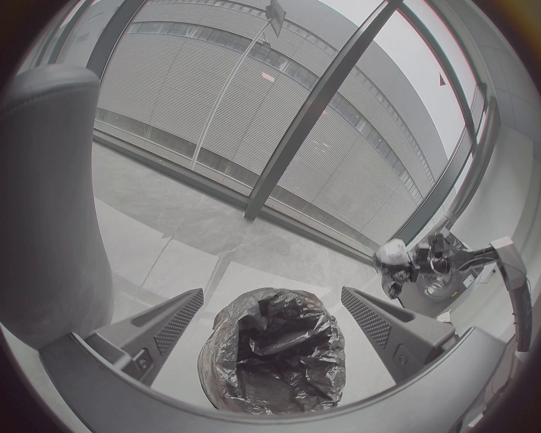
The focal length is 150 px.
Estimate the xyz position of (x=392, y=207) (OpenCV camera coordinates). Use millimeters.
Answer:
(1071, -79, 1048)

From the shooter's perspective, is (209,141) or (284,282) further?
(209,141)

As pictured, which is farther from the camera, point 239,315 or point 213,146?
point 213,146

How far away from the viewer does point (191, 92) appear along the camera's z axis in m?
0.571

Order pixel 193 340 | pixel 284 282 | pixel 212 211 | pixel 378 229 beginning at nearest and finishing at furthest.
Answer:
pixel 193 340 → pixel 284 282 → pixel 212 211 → pixel 378 229

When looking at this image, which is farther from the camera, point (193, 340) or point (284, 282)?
point (284, 282)

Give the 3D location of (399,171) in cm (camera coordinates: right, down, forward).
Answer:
(99.3, -34.8, 86.7)

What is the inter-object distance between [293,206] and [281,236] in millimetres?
241

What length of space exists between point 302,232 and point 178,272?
2.705ft

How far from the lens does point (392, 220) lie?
3.697ft

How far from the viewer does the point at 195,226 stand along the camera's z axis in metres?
0.575

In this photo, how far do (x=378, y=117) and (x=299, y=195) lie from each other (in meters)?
0.738

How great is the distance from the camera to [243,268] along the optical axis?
1.792 feet

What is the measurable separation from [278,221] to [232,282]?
0.566 m

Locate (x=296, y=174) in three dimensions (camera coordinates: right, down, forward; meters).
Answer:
(0.160, -0.259, 0.865)

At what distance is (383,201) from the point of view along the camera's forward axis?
1009 mm

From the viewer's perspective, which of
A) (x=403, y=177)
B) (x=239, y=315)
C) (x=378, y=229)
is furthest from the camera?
(x=378, y=229)

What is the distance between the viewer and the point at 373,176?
0.890m

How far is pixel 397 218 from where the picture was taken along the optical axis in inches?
43.92

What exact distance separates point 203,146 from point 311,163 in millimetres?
645

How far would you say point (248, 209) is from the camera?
811 mm

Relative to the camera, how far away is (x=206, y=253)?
1.672 feet

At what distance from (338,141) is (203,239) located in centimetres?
89.2
